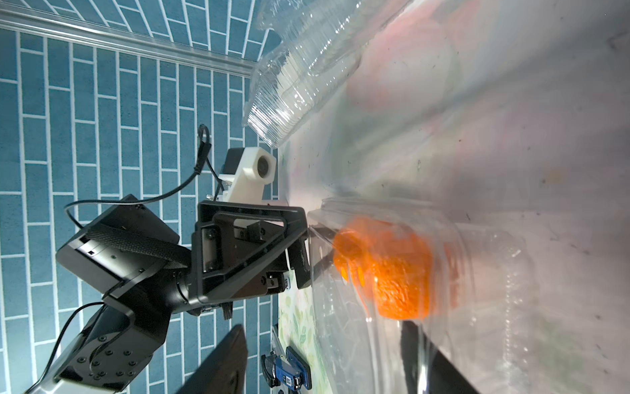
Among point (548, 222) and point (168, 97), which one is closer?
point (548, 222)

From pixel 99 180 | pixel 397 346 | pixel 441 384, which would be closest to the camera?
pixel 441 384

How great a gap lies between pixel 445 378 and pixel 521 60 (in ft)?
0.511

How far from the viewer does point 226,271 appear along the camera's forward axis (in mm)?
145

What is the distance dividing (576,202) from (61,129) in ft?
2.689

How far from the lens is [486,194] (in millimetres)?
141

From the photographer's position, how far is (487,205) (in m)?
0.140

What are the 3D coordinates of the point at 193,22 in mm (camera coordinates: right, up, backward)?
(-265, 354, -501)

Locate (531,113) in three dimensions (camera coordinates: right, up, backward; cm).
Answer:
(11.7, 4.2, -12.2)

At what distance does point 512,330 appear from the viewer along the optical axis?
12.7 centimetres

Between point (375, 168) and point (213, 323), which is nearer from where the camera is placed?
point (375, 168)

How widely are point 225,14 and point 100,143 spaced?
406 millimetres

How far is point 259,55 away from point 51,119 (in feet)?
1.616

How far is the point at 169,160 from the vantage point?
0.598m

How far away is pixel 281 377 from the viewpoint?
0.450 meters

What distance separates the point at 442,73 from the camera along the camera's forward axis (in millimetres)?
171

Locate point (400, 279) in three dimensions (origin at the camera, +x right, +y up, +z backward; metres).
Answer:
(0.049, -0.044, -0.128)

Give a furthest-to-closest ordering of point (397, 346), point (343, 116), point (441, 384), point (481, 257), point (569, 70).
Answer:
point (343, 116) → point (397, 346) → point (481, 257) → point (569, 70) → point (441, 384)

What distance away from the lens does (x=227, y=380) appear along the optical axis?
7.5 cm

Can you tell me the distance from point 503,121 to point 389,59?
0.426 ft

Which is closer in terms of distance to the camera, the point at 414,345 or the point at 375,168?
the point at 414,345

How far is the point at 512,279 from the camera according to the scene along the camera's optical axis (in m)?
0.128

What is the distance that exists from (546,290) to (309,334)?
14.72 inches
